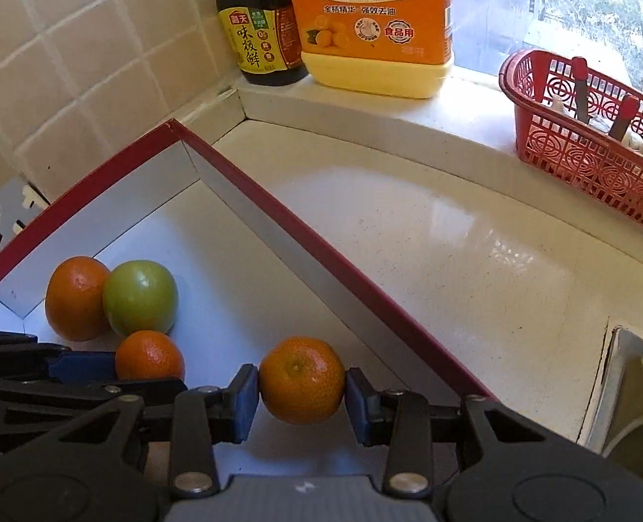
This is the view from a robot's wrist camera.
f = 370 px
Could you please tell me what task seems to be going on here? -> Picking up a round orange fruit
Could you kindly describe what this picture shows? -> A black gripper holds an orange fruit between its jaws over a red-rimmed white box containing other fruit, on a pale counter with bottles and a red basket near a window.
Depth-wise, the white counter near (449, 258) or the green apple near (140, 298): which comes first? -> The green apple is in front.
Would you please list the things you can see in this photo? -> I can see black gripper jaws, several orange fruits, a green fruit, a white box with a red rim, a dark bottle, a large container with an orange label, a red basket, a light-coloured counter and part of a sink.
